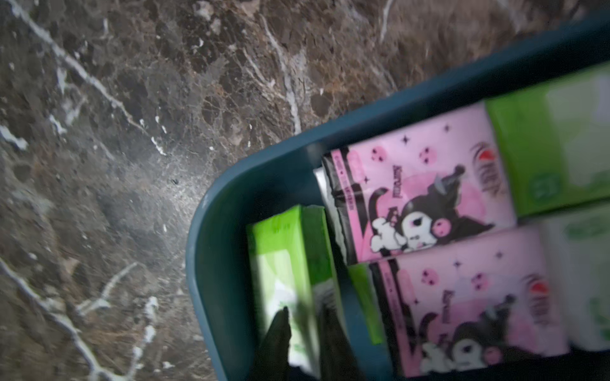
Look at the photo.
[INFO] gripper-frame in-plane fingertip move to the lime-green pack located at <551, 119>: Right: 10 cm and up: 7 cm
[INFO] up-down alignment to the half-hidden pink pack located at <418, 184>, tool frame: Up: 5 cm
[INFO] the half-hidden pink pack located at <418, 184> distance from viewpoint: 9 cm
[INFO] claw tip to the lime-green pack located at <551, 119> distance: 13 cm
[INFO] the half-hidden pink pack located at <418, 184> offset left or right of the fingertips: Right: 5 cm
